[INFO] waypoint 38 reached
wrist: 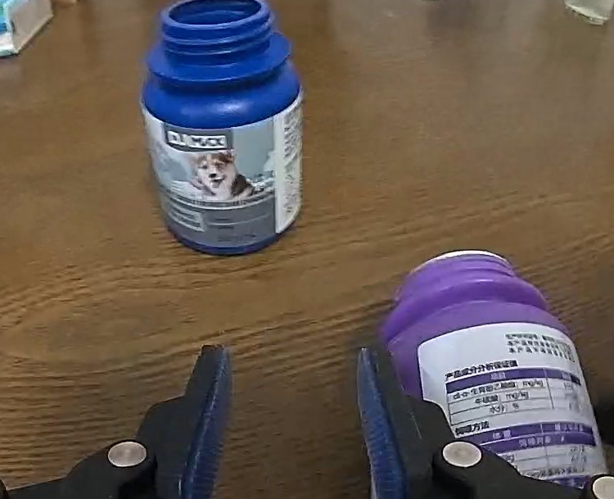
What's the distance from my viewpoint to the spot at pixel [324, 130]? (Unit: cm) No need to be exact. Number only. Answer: 29
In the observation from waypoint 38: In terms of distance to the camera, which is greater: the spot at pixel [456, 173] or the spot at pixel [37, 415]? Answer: spot at pixel [456, 173]
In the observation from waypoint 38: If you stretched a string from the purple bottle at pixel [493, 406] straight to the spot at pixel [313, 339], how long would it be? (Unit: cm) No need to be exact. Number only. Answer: 10
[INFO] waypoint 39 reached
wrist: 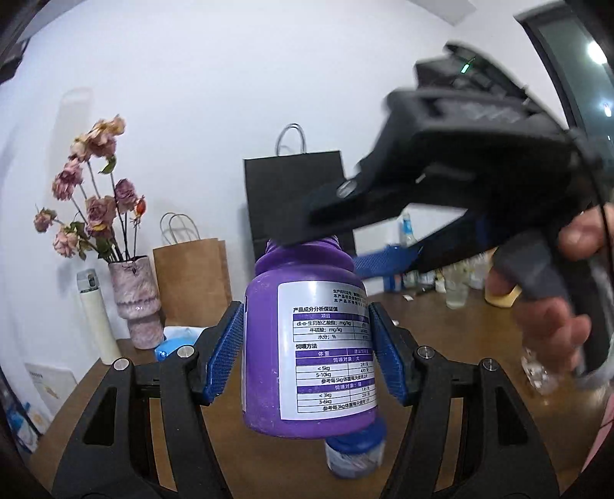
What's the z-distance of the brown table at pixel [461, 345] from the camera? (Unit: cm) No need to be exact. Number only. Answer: 36
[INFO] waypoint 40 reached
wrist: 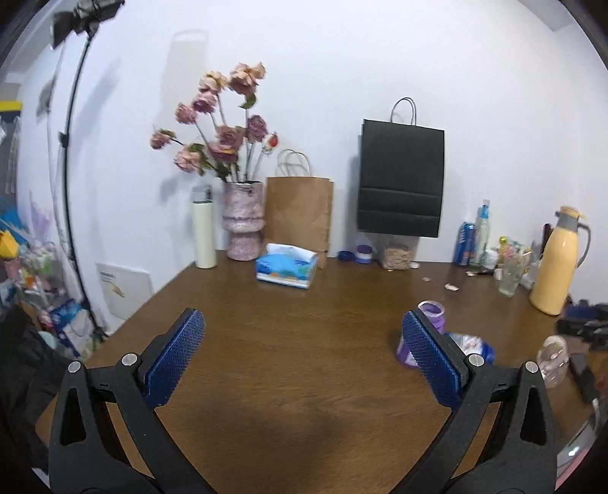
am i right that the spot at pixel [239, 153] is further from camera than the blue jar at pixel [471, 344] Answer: Yes
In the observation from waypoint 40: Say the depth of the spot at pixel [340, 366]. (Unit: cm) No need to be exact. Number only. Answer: 32
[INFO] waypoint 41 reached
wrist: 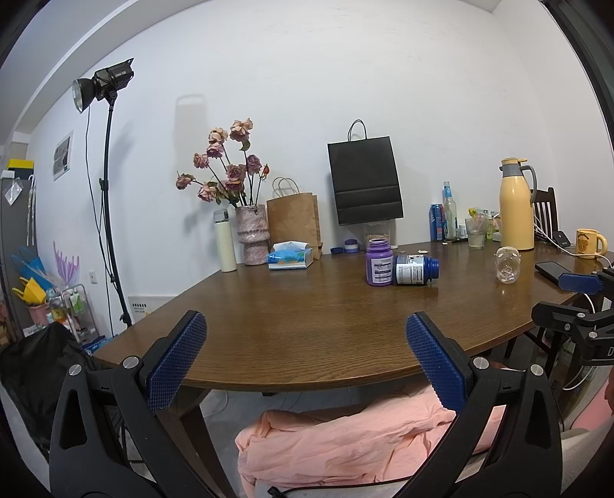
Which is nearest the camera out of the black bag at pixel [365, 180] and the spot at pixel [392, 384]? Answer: spot at pixel [392, 384]
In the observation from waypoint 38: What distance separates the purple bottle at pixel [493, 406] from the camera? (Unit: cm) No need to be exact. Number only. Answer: 10
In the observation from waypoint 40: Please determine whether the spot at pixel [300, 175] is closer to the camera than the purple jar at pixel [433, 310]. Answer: No
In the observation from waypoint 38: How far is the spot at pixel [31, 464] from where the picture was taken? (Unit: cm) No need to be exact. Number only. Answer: 15
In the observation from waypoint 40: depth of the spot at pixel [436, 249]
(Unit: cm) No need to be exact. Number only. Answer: 77
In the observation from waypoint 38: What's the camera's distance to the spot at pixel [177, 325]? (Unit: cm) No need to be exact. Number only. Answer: 19
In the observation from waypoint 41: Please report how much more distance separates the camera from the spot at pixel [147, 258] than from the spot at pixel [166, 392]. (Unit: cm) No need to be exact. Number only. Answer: 100
